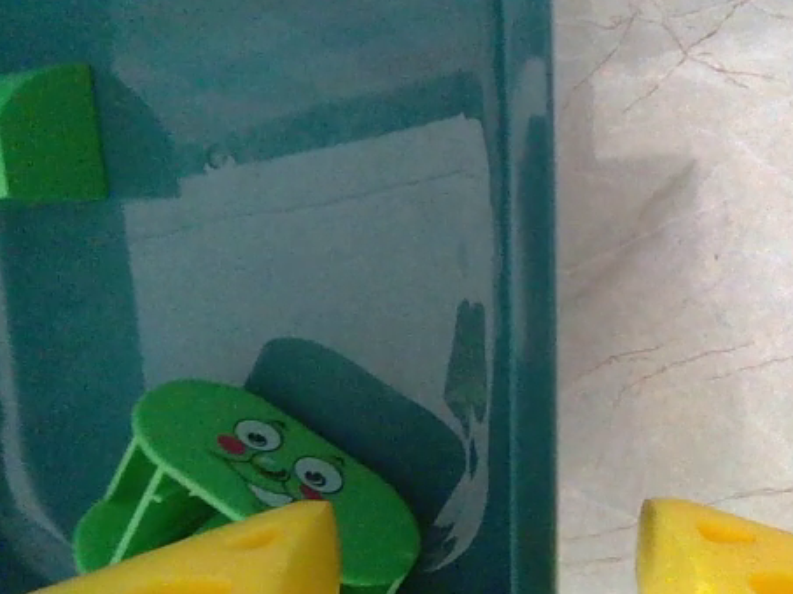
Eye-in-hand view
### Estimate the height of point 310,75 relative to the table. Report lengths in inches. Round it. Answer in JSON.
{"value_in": 0}

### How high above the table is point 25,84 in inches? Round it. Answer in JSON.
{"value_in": 1}

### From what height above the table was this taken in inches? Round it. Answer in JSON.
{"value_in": 6}

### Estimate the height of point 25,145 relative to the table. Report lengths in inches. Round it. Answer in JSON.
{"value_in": 1}

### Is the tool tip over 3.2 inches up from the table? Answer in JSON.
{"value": false}

